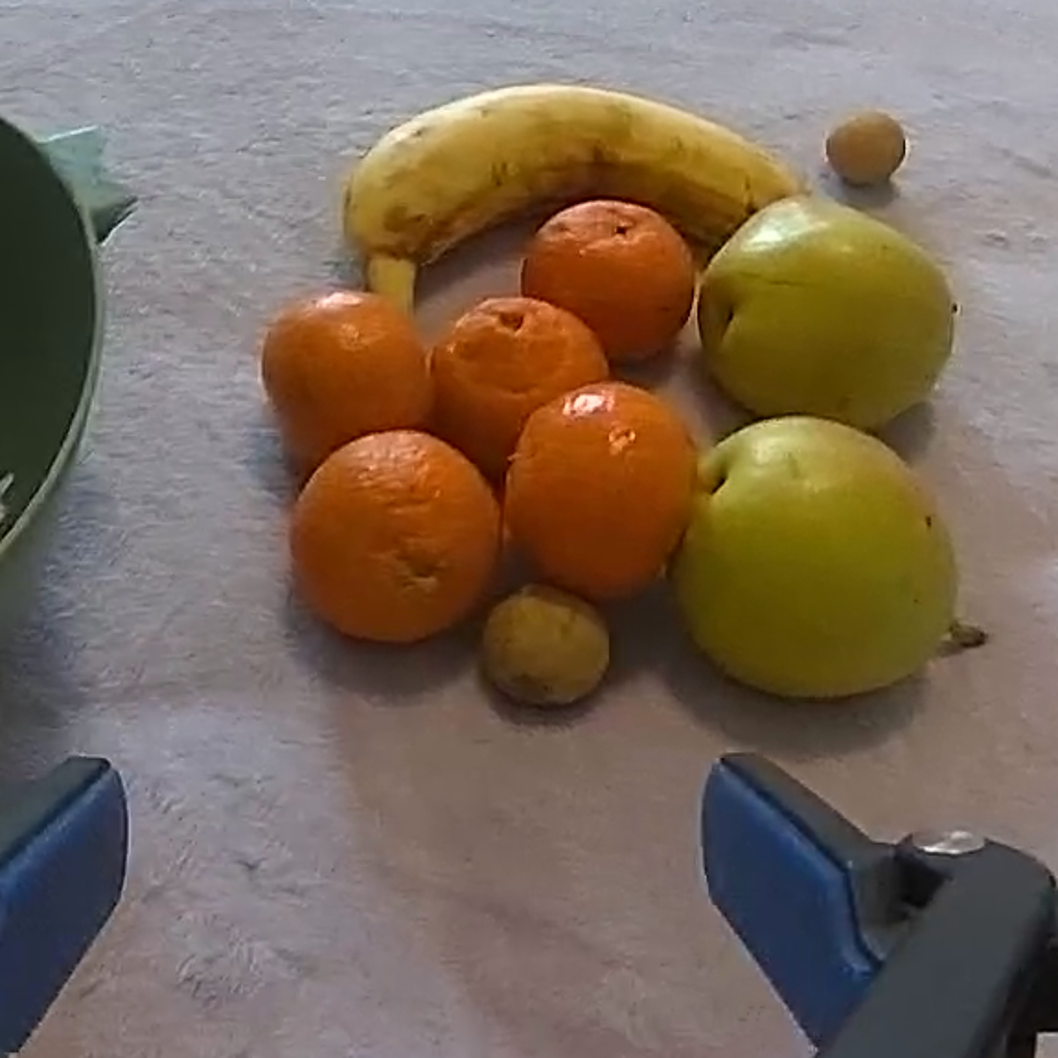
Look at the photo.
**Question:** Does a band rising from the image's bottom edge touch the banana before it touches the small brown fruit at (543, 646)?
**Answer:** No

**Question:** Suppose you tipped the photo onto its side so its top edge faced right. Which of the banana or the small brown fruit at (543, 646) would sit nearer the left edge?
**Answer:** The small brown fruit

